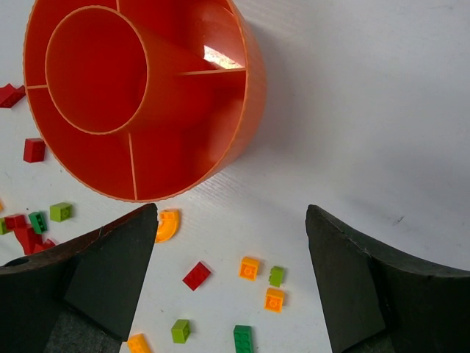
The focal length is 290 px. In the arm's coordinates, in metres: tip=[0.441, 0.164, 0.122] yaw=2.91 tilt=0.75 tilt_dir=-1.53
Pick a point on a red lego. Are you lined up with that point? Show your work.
Red lego: at (198, 275)
Where the gripper would land if lowered straight down: (266, 176)
Offset right in the picture ≈ -0.064 m
Offset up in the picture ≈ -0.098 m
Picture right, in the arm's axes = (cos(yaw), sin(yaw)) = (cos(2.91), sin(2.91)) = (-0.973, 0.230)
Picture up, in the arm's axes = (-sin(yaw), cos(yaw)) = (-0.230, -0.973)
Move = offset right * picture right + offset up * picture up = -0.064 * (-0.973, 0.230) + (-0.098) * (-0.230, -0.973) = (0.085, 0.081) m
Goal = tip + move = (0.441, 0.164) + (0.085, 0.081) = (0.526, 0.245) m
Length of the move = sqrt(0.085^2 + 0.081^2) = 0.117 m
Lined up (within 0.02 m)? 0.117 >= 0.02, so no
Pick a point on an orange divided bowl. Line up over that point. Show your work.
Orange divided bowl: at (183, 108)
Where the gripper would land if lowered straight down: (266, 176)
Offset right in the picture ≈ -0.041 m
Offset up in the picture ≈ 0.055 m
Picture right, in the arm's axes = (cos(yaw), sin(yaw)) = (cos(2.91), sin(2.91)) = (-0.973, 0.230)
Picture up, in the arm's axes = (-sin(yaw), cos(yaw)) = (-0.230, -0.973)
Move = offset right * picture right + offset up * picture up = -0.041 * (-0.973, 0.230) + 0.055 * (-0.230, -0.973) = (0.027, -0.063) m
Goal = tip + move = (0.441, 0.164) + (0.027, -0.063) = (0.468, 0.101) m
Length of the move = sqrt(0.027^2 + (-0.063)^2) = 0.069 m
Lined up already (within 0.02 m)? 0.069 >= 0.02, so no
